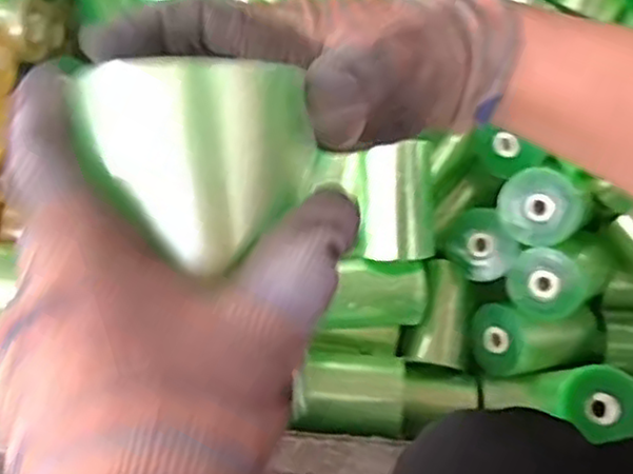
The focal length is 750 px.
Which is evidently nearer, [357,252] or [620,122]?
[620,122]

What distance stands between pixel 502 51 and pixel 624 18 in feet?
1.405

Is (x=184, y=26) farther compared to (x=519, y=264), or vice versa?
(x=519, y=264)

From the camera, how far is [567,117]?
12.50 inches

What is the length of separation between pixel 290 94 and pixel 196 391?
0.098m

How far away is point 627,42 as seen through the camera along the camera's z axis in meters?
0.308

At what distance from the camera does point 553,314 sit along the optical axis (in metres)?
0.687

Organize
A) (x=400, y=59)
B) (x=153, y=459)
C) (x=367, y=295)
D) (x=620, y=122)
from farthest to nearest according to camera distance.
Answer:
1. (x=367, y=295)
2. (x=620, y=122)
3. (x=400, y=59)
4. (x=153, y=459)

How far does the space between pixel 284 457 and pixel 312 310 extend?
0.400 m

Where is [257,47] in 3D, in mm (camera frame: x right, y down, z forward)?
(-23, -73, 289)

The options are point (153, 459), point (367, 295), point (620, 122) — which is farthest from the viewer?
point (367, 295)

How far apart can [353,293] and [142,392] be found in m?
0.521

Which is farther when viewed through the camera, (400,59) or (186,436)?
(400,59)

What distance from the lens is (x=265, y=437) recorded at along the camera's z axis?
6.97 inches

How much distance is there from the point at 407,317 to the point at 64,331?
0.548 m

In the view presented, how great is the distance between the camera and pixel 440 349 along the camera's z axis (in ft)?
2.391

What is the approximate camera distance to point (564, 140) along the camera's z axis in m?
0.331

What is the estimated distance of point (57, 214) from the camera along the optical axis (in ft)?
0.597

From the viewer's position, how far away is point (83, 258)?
0.178m

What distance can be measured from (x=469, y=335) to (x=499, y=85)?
0.461m

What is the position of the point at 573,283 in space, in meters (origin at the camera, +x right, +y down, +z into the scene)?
(0.229, 0.042, 0.677)

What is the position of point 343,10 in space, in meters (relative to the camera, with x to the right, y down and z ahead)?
(0.010, -0.086, 0.287)

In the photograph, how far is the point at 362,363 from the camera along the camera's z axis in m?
0.661
